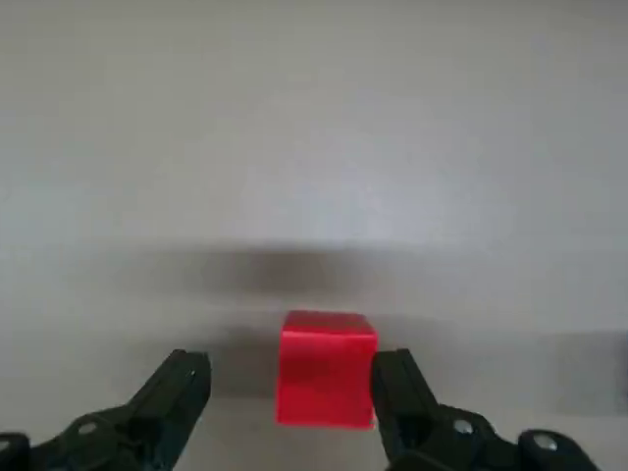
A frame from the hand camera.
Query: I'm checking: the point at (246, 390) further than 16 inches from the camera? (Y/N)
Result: N
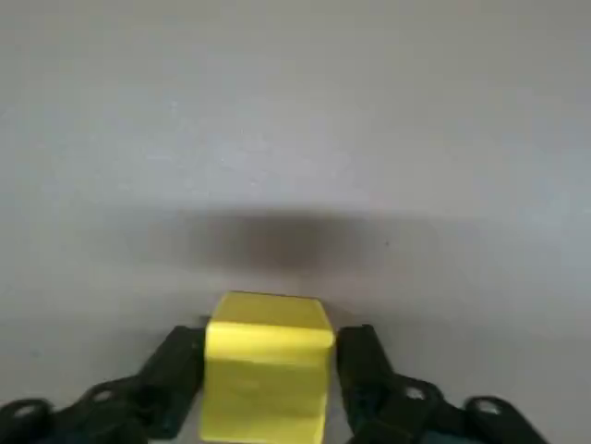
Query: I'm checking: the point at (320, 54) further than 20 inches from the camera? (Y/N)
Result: N
